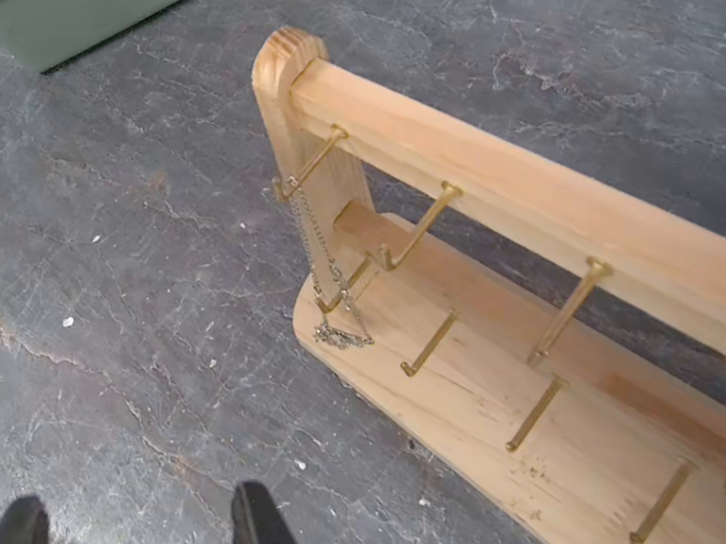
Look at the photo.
est. distance the spot at pixel (195, 215) to the light-wood jewelry display stand at pixel (615, 267): 285 mm.
depth at the light-wood jewelry display stand at pixel (615, 267): 194 mm.
the spot at pixel (423, 22) depth value: 466 mm.
less depth (the spot at pixel (392, 336) vs the spot at pixel (497, 0)): The spot at pixel (392, 336).
the spot at pixel (195, 215) compared to the spot at pixel (489, 506), nearer: The spot at pixel (489, 506).
